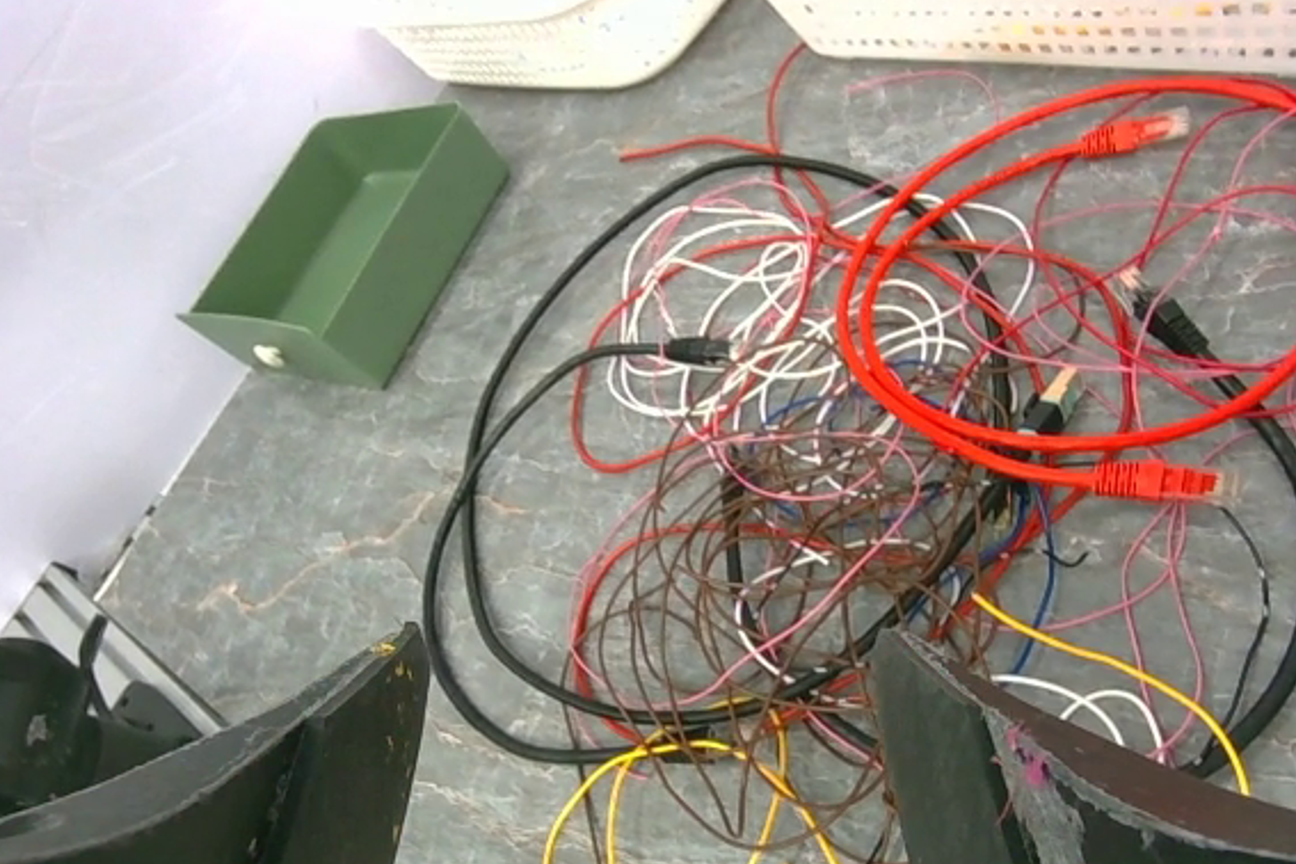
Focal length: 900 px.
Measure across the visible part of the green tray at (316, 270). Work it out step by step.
Actual size: about 22.2 cm
Edge pixels: (270, 366), (456, 105)
Size in the image = sqrt((456 - 270)^2 + (366 - 105)^2) = 320 px
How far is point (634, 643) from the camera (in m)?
0.40
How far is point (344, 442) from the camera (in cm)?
59.1
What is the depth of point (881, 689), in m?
0.15
